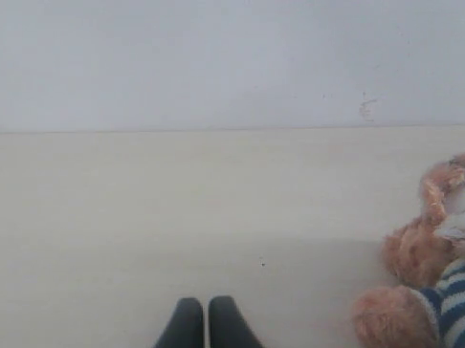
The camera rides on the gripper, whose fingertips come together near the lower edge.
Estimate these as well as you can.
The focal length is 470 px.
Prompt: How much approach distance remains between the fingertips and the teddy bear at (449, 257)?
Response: 19.1 cm

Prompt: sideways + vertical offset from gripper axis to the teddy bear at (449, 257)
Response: right: 16.5 cm and down: 7.3 cm

